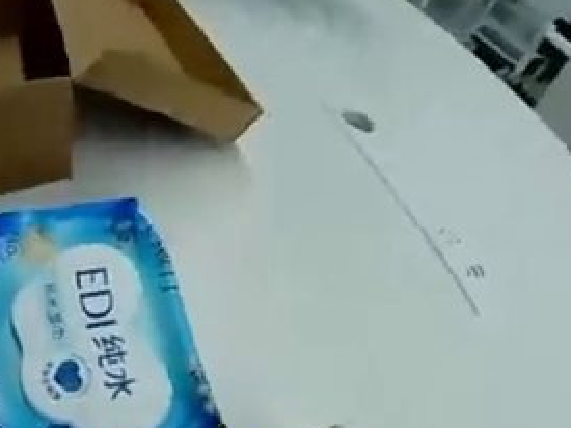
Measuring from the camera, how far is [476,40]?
2933 millimetres

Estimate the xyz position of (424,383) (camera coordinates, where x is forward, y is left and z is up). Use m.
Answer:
(0.289, -0.103, -0.118)

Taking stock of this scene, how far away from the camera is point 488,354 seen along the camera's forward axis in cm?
33.1

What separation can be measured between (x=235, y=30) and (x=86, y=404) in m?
0.524

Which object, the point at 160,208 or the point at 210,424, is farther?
the point at 160,208

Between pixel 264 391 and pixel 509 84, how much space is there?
3.318 metres

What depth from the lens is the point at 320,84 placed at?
53.4cm

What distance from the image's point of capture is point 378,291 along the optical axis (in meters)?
0.333

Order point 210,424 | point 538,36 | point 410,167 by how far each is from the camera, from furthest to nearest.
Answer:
point 538,36, point 410,167, point 210,424

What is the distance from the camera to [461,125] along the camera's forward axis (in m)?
0.614

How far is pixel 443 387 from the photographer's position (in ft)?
0.960

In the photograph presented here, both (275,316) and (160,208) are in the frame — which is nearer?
(275,316)

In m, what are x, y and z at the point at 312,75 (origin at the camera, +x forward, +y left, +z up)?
(0.541, -0.036, 0.177)

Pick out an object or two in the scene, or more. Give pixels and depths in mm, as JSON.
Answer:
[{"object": "large wipe pack", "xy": [79, 352], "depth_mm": 189}]

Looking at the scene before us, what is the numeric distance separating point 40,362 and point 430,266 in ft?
1.040

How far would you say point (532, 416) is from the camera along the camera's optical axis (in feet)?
0.993

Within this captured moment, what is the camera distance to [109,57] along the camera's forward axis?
0.240 metres

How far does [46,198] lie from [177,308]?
0.148 m
